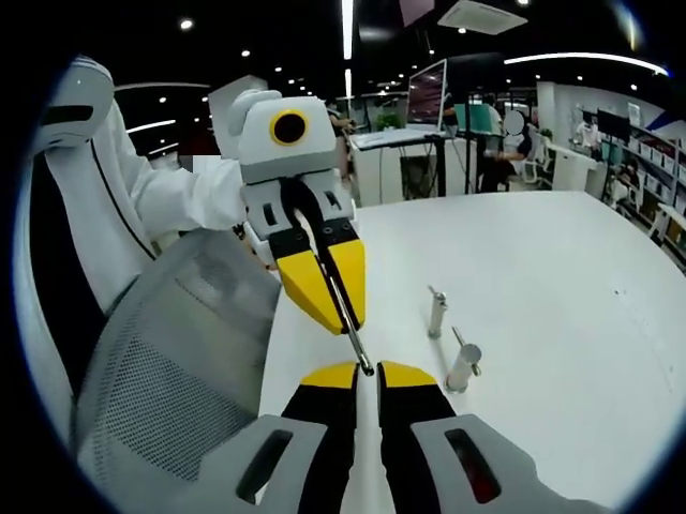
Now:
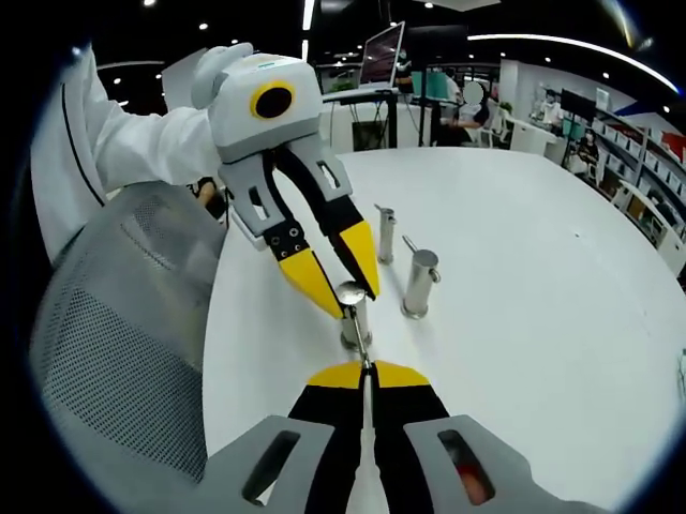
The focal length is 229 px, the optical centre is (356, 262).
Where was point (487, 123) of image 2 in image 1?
[530, 154]
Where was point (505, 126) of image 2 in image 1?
[547, 155]
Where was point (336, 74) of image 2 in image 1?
[380, 103]
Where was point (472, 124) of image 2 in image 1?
[516, 156]
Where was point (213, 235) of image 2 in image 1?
[268, 288]
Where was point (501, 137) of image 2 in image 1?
[544, 167]
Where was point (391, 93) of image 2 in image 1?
[439, 138]
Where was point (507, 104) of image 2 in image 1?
[547, 131]
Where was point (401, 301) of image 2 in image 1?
[445, 377]
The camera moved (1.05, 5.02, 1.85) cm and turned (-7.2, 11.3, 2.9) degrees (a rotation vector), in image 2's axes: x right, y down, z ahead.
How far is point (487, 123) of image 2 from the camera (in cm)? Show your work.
Match in image 1: (530, 154)
Lens distortion: too large to triangulate
Estimated depth ≈ 178.4 cm
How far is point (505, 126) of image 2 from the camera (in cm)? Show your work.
Match in image 1: (547, 155)
Lens distortion: too large to triangulate
Estimated depth ≈ 228.0 cm
